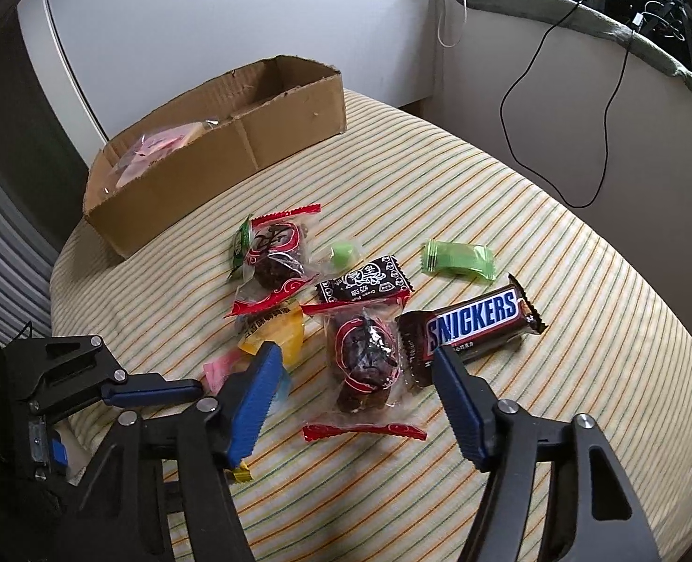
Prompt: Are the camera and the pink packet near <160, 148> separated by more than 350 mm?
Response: no

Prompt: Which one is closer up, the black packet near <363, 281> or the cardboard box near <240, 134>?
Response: the black packet

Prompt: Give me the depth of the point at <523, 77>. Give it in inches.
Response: ~12.9 in

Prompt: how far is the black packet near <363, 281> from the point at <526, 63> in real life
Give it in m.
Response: ~0.481 m

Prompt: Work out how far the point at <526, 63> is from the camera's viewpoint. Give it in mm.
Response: ~303 mm

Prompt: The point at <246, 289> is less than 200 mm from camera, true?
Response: yes

